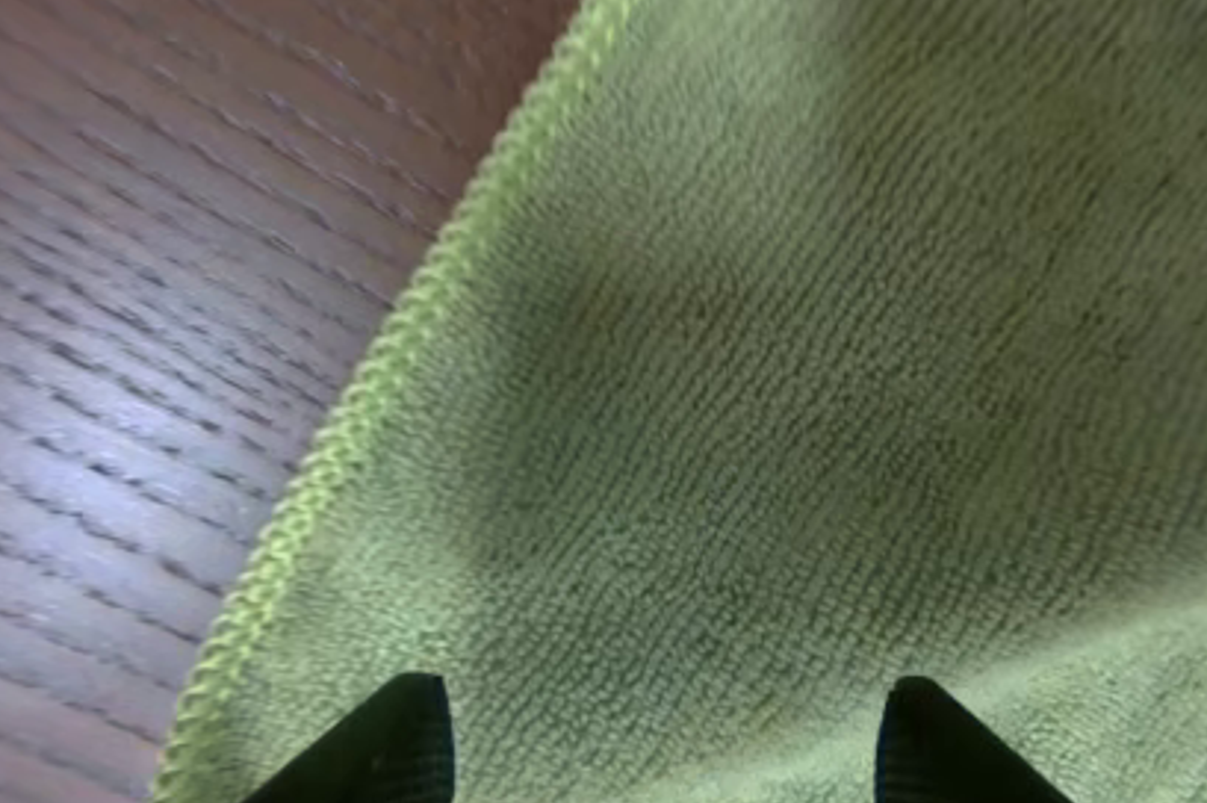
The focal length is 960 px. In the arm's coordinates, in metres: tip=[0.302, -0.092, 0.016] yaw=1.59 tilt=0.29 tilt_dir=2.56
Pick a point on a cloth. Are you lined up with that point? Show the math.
Cloth: pixel (987, 343)
Spot straight below the gripper: (612, 603)
Error right in the picture: about 0.048 m
Error up in the picture: about 0.033 m
Picture right, in the arm's axes = (cos(yaw), sin(yaw)) = (cos(1.59), sin(1.59)) = (-0.019, 1.000)
Picture up, in the arm's axes = (-sin(yaw), cos(yaw)) = (-1.000, -0.019)
Move = error right * picture right + error up * picture up = 0.048 * (-0.019, 1.000) + 0.033 * (-1.000, -0.019) = (-0.034, 0.047) m
New position = tip + move = (0.302, -0.092) + (-0.034, 0.047) = (0.268, -0.045) m
Distance to move = sqrt((-0.034)^2 + 0.047^2) = 0.058 m
Lined up (within 0.02 m)? 0.058 >= 0.02, so no
